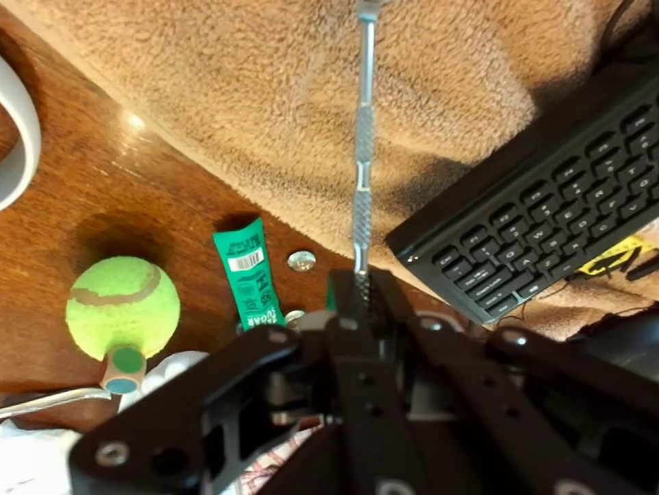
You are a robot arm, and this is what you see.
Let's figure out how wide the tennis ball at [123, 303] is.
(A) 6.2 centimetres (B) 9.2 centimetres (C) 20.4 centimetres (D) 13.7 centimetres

A

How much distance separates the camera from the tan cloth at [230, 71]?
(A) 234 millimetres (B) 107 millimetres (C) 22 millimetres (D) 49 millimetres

A

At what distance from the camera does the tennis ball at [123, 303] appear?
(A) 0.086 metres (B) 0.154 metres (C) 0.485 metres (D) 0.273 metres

D

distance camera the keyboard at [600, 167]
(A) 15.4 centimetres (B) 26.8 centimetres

B

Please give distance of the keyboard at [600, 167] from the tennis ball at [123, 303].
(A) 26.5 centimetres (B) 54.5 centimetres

A

